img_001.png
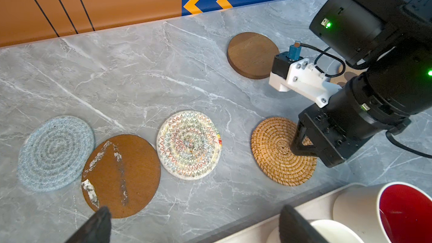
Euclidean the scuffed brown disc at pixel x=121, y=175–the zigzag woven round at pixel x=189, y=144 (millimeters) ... 107
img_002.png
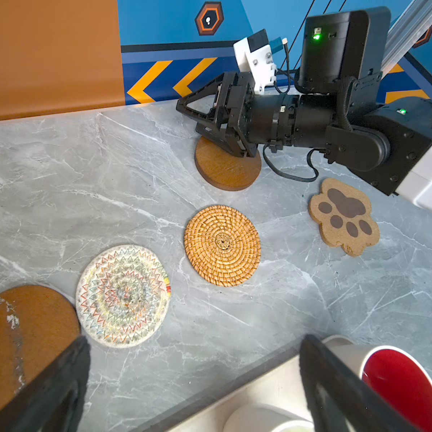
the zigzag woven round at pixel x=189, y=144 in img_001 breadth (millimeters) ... 102
